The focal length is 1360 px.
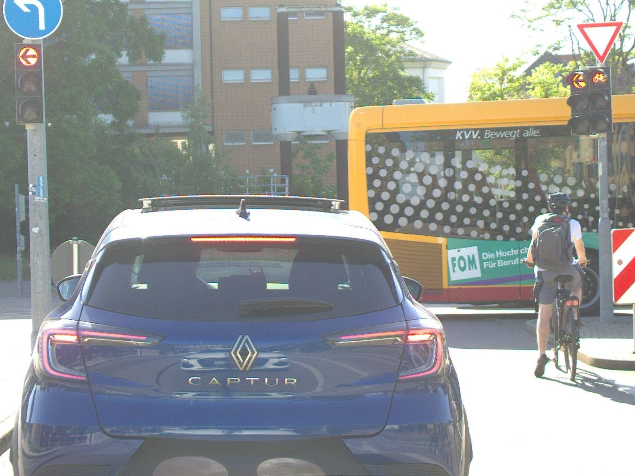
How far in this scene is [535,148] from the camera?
21.1m

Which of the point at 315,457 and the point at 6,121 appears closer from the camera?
the point at 315,457

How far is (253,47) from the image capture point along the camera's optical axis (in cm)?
7940

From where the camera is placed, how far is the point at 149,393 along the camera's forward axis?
16.0 feet

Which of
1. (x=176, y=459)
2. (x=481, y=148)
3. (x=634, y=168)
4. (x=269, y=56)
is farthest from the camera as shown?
(x=269, y=56)

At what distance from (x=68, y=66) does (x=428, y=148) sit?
3442cm

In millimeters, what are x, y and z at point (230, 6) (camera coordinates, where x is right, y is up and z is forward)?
(-5051, 13441, 79239)

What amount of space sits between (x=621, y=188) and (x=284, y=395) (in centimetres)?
1723

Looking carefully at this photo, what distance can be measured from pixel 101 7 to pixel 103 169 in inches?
533

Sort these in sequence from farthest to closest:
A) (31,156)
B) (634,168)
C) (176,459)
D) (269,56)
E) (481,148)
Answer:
(269,56) → (31,156) → (481,148) → (634,168) → (176,459)

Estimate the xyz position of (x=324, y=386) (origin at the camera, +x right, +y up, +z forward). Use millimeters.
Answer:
(24, -530, 4876)

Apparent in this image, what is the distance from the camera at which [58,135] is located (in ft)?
171

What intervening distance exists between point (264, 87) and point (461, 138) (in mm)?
60651

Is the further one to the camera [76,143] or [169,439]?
[76,143]

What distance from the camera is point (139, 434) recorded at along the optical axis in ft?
15.9

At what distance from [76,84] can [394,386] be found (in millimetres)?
49958

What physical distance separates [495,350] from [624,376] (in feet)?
8.61

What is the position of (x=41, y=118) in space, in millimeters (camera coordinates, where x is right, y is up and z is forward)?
(-10859, 4684, 53250)

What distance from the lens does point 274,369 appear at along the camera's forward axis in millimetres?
4852

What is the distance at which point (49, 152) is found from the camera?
5222cm

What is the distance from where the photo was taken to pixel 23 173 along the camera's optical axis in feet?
172

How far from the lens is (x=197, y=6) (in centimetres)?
7932

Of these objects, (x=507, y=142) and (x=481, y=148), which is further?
(x=481, y=148)
